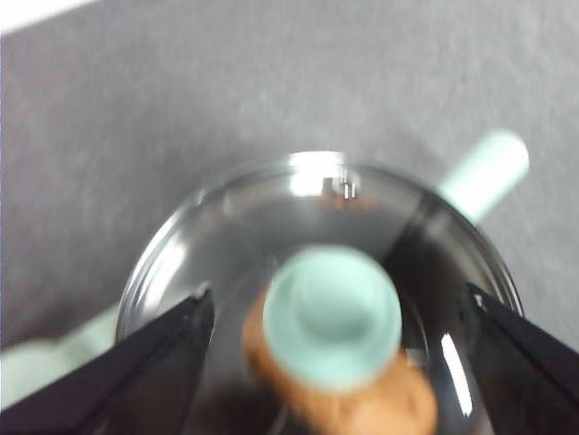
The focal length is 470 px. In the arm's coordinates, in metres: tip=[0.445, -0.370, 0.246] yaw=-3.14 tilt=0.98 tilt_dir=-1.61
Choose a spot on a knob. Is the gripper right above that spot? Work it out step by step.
Knob: at (332, 315)
Going straight down, the gripper lands at: (336, 331)
Offset right in the image: about -0.002 m
Offset up in the image: about 0.004 m
Image right, in the arm's axes = (cos(yaw), sin(yaw)) = (cos(-3.14), sin(-3.14)) = (-1.000, -0.002)
Image up, in the arm's axes = (-sin(yaw), cos(yaw)) = (0.002, -1.000)
Move = offset right * image right + offset up * image up = -0.002 * (-1.000, -0.002) + 0.004 * (0.002, -1.000) = (0.002, -0.004) m
Target = tip + move = (0.445, -0.370) + (0.002, -0.004) = (0.447, -0.374) m
Distance to move = sqrt(0.002^2 + (-0.004)^2) = 0.004 m
Lined up (within 0.02 m)? 0.004 < 0.02, so yes
